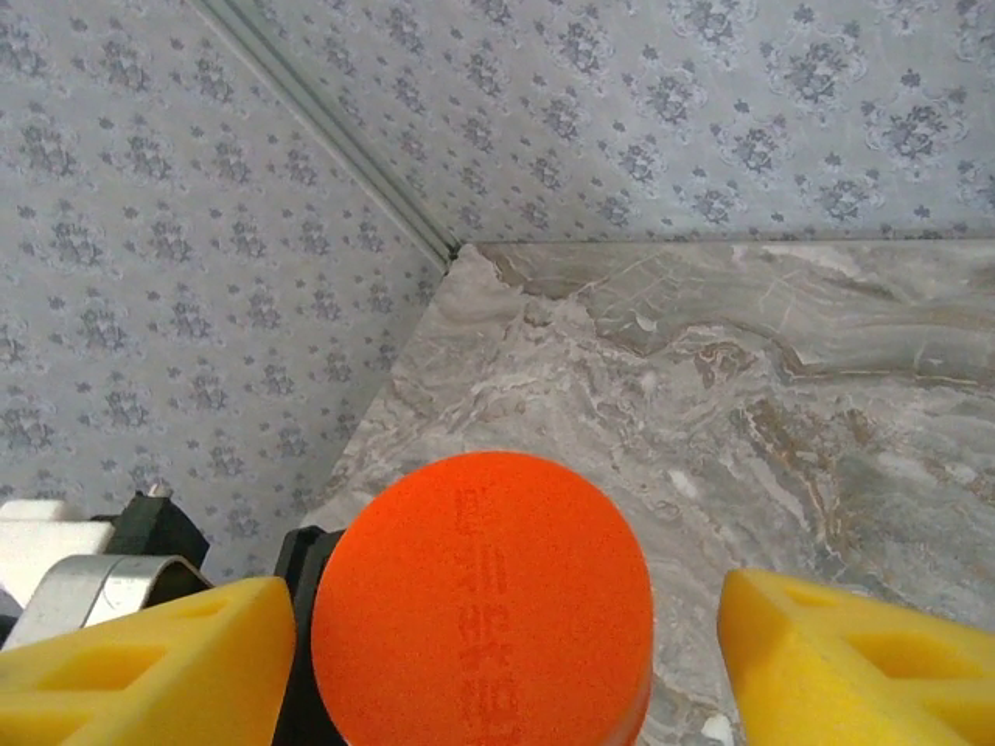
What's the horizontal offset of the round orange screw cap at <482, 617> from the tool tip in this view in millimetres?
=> 3 mm left
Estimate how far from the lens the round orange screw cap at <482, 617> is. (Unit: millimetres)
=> 81 mm
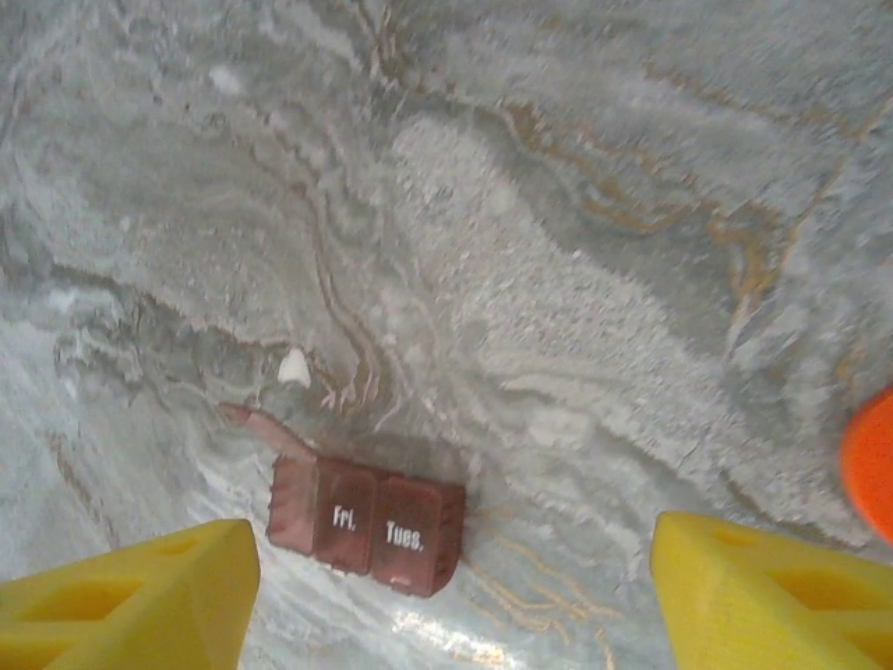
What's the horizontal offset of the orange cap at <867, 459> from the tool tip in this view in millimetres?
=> 111 mm right
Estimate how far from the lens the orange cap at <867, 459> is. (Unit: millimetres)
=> 144 mm
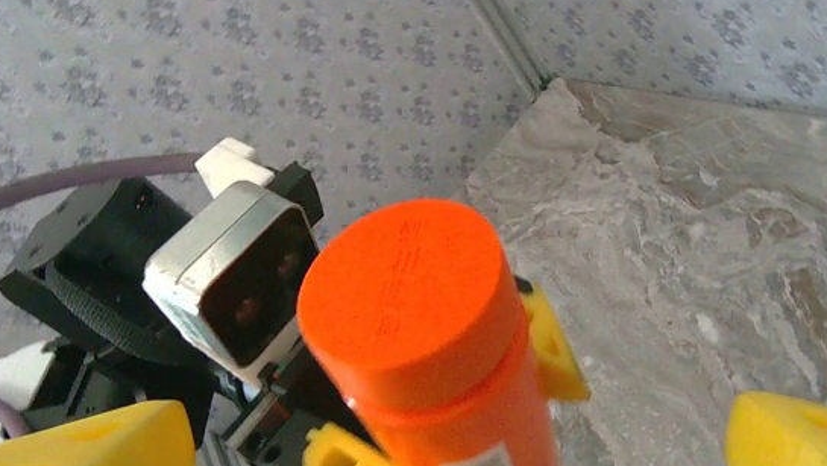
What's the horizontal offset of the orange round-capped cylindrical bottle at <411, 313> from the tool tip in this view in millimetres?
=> 10 mm left
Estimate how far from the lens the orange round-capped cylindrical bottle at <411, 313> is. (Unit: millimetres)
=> 127 mm
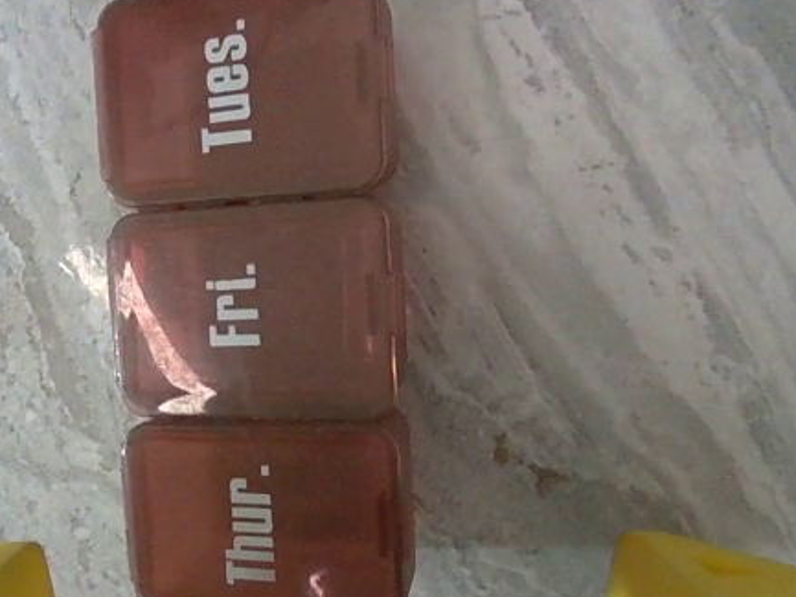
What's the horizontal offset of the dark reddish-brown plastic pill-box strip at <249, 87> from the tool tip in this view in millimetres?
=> 10 mm left
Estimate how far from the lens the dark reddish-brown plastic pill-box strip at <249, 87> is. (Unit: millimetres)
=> 93 mm
